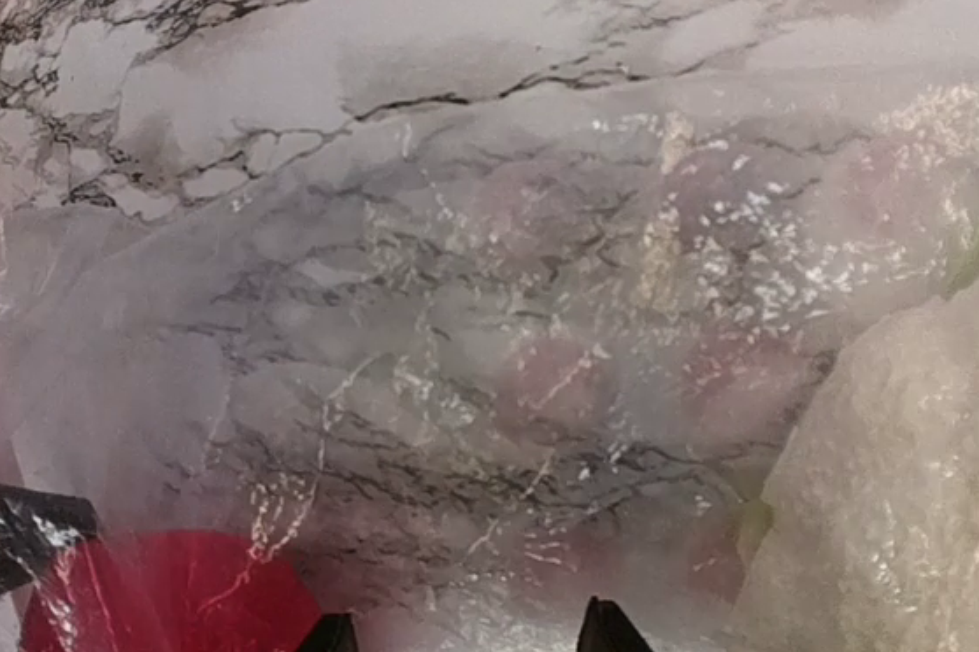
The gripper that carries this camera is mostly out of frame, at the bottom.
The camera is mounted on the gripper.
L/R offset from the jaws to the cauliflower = right by 52 mm
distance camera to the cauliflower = 57 mm
